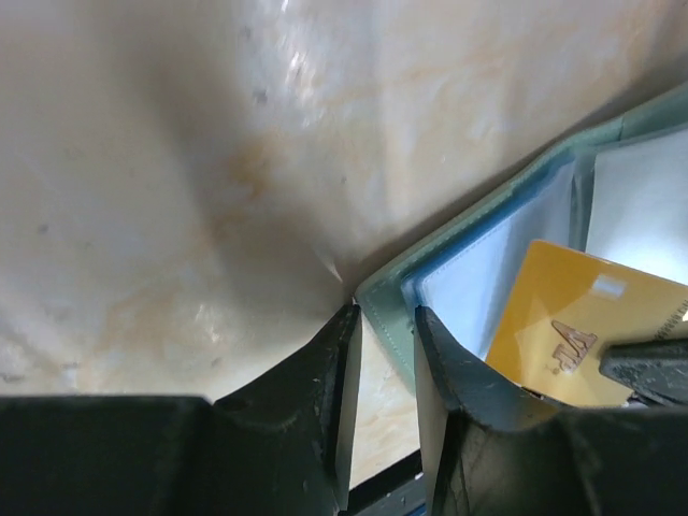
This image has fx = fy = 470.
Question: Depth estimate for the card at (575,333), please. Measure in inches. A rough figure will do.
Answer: 6 inches

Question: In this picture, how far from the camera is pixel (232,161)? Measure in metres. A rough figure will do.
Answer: 0.10 metres

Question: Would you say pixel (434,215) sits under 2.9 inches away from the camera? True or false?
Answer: False

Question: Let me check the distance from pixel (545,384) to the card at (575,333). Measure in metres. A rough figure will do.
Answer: 0.03 metres

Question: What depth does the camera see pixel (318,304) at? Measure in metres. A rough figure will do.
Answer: 0.14 metres

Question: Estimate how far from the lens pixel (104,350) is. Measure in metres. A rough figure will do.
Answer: 0.12 metres

